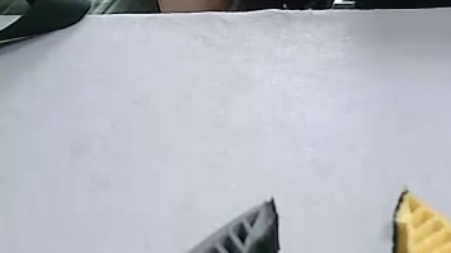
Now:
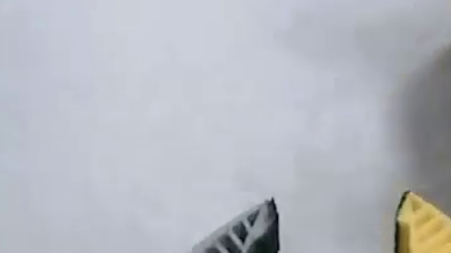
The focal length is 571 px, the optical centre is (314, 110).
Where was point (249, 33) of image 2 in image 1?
[333, 225]
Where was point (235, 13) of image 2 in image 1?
[323, 199]
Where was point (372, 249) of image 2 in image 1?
out of view
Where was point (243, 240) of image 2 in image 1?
on the gripper
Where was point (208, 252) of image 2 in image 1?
on the gripper
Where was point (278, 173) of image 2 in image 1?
out of view
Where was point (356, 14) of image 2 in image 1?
hidden
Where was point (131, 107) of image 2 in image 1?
out of view
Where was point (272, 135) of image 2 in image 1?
out of view
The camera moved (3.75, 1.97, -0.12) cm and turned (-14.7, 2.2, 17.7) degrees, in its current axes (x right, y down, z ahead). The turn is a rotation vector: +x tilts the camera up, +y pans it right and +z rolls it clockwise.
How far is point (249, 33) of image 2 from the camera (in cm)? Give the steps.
In image 1: (333, 225)
Lens distortion: small
Without the rotation = (333, 225) rotated by (14.7, -2.2, -17.7) degrees = (322, 72)
Parallax in x = 322 - 249 = 73 px
Pixels from centre = 322 - 314 = 8 px
Depth = (focal length · move right - pixels from centre · move ahead) / parallax = (571 · 3.75 - 8 · (-0.12)) / 73 = (2141.25 - (-0.96)) / 73 = 2142.21 / 73 = 29.3 cm
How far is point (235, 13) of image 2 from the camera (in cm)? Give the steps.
In image 1: (323, 199)
Lens distortion: small
Without the rotation = (323, 199) rotated by (14.7, -2.2, -17.7) degrees = (305, 50)
Parallax in x = 305 - 235 = 70 px
Pixels from centre = 305 - 314 = -9 px
Depth = (focal length · move right - pixels from centre · move ahead) / parallax = (571 · 3.75 - (-9) · (-0.12)) / 70 = (2141.25 - 1.08) / 70 = 2140.17 / 70 = 30.6 cm
